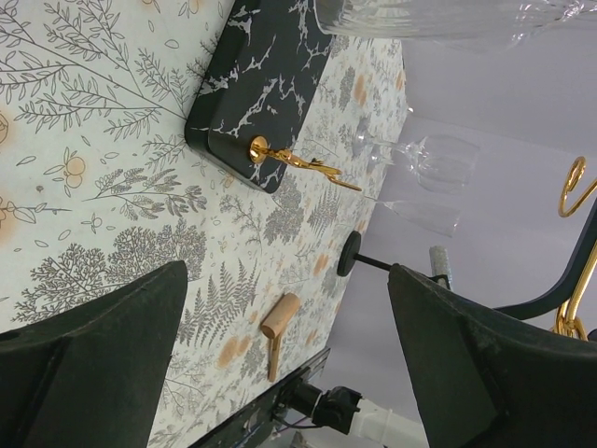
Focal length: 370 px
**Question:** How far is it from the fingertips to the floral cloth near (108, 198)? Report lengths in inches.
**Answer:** 5

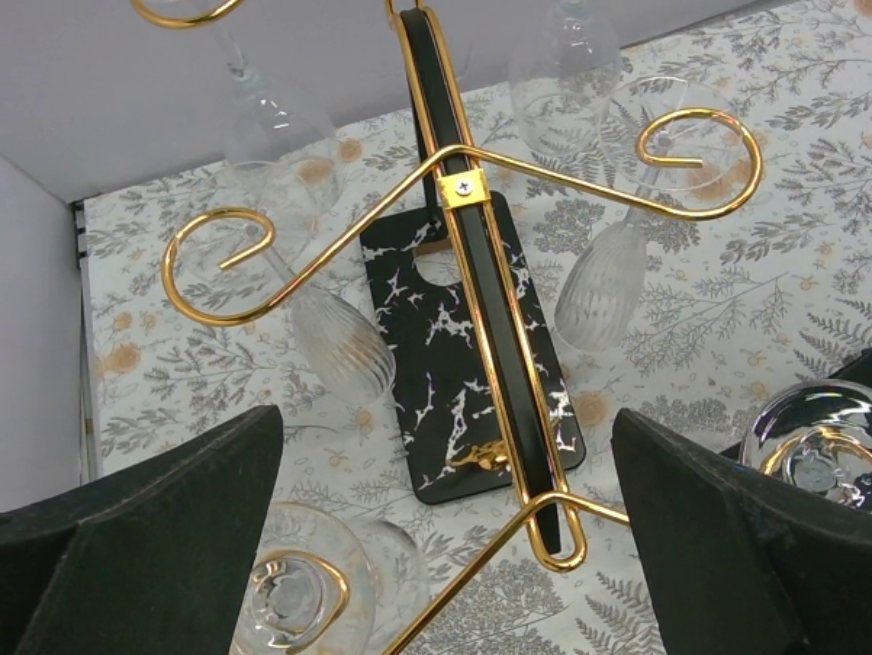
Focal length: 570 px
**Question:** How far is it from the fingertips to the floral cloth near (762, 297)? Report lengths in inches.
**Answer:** 18

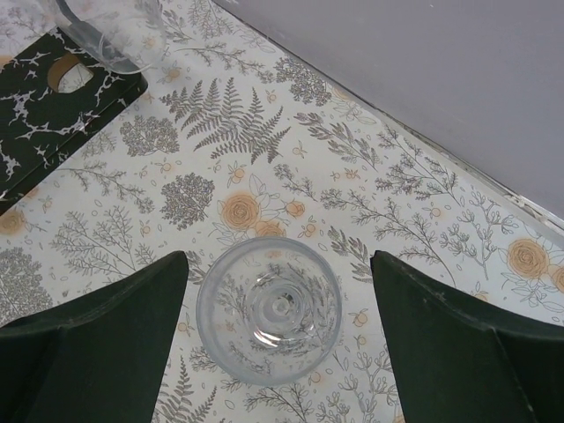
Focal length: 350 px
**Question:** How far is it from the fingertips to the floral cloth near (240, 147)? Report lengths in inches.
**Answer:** 10

